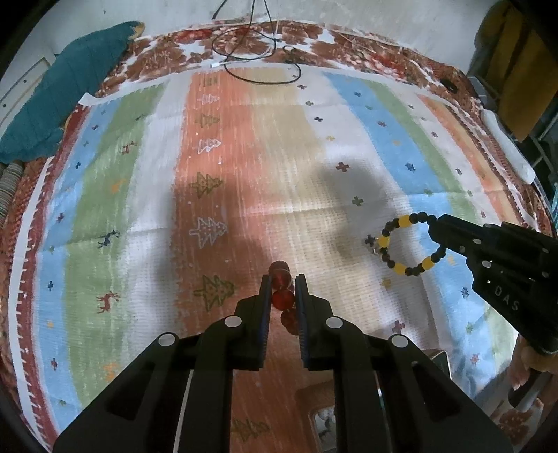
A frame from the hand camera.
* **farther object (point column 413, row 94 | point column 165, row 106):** Point column 413, row 94.
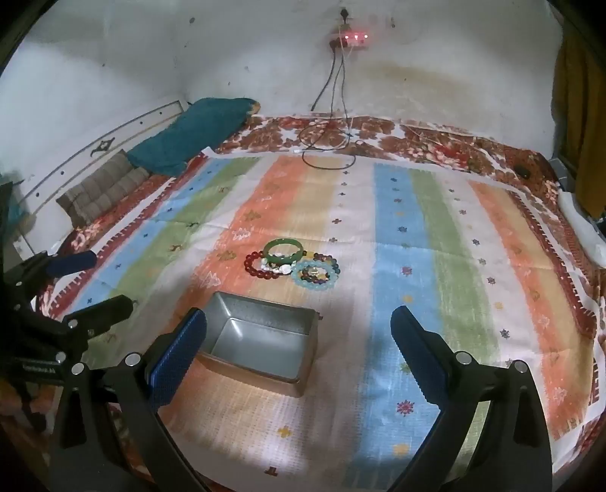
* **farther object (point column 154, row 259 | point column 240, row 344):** Point column 154, row 259.
